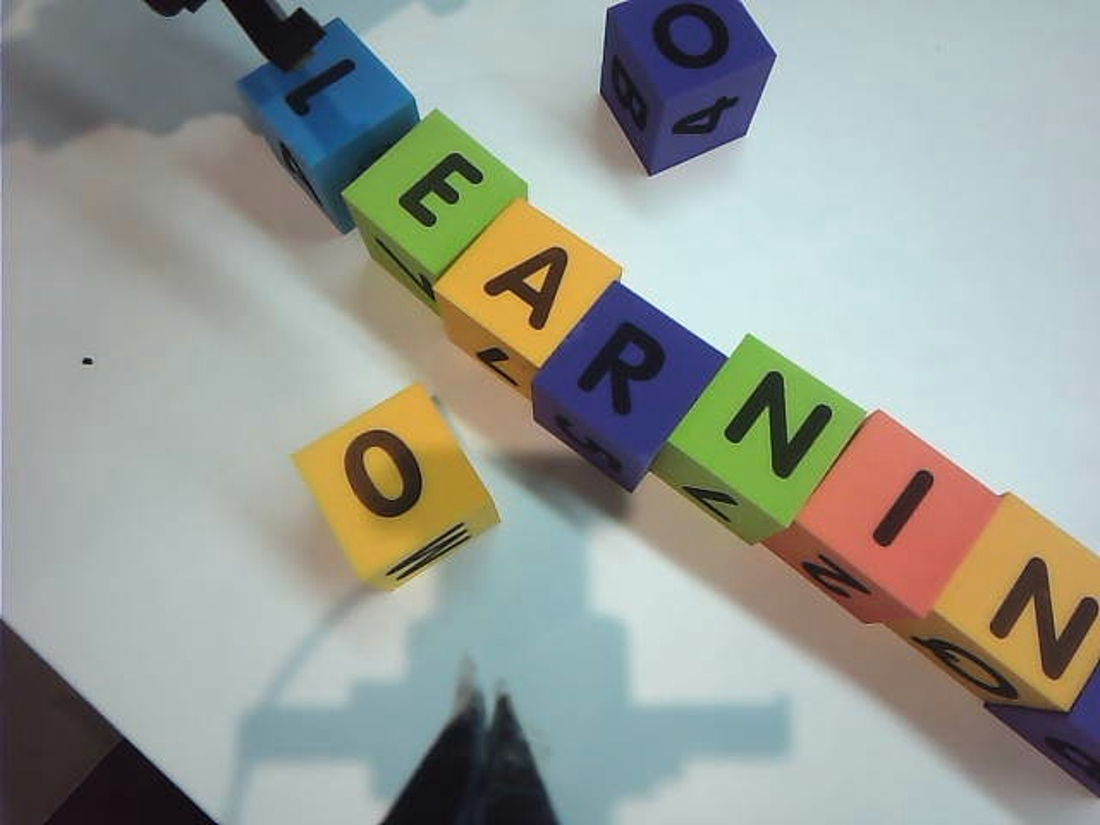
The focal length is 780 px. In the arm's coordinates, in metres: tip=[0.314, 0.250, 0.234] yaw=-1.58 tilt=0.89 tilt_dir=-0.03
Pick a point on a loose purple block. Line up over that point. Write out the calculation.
Loose purple block: pixel (686, 76)
Where the gripper would land: (525, 697)
Offset right in the image ≈ 0.055 m
Offset up in the image ≈ 0.225 m
Image right, in the arm's axes = (cos(yaw), sin(yaw)) = (cos(-1.58), sin(-1.58)) = (-0.009, -1.000)
Image up, in the arm's axes = (-sin(yaw), cos(yaw)) = (1.000, -0.009)
Move = offset right × image right + offset up × image up = 0.055 × (-0.009, -1.000) + 0.225 × (1.000, -0.009) = (0.225, -0.057) m
New position = tip + move = (0.314, 0.250) + (0.225, -0.057) = (0.539, 0.193) m
Distance to move = √(0.225² + (-0.057)²) = 0.232 m
Lined up to begin with (within 0.02 m)? 0.232 ≥ 0.02, so no
